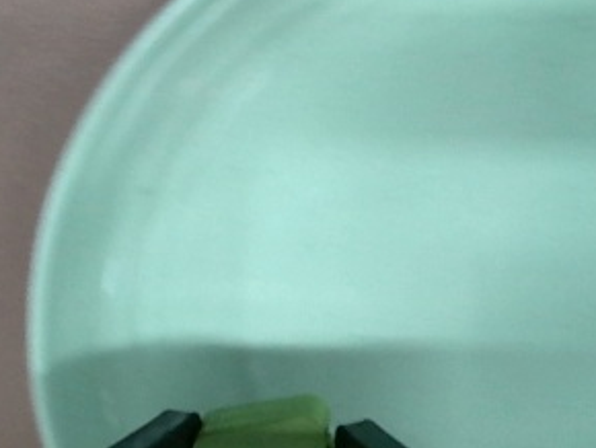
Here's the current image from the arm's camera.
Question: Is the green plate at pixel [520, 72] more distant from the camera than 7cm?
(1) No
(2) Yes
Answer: 2

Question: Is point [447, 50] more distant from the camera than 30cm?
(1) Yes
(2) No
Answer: 2

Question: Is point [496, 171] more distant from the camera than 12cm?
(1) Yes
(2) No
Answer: 1

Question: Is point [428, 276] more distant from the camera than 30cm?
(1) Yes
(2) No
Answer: 2

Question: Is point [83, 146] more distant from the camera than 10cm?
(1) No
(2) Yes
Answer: 2

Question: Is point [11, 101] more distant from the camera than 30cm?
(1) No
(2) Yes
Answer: 1

